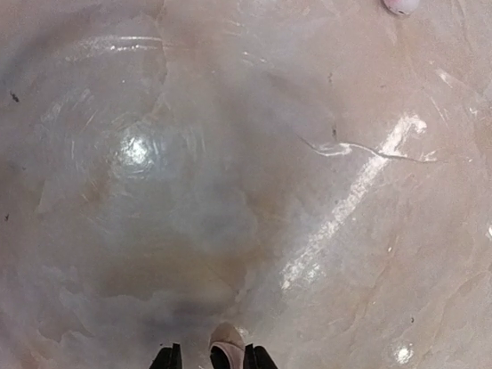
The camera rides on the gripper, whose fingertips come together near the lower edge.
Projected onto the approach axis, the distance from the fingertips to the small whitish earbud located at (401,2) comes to 0.04m.
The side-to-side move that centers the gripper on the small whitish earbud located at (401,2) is 0.07m right.
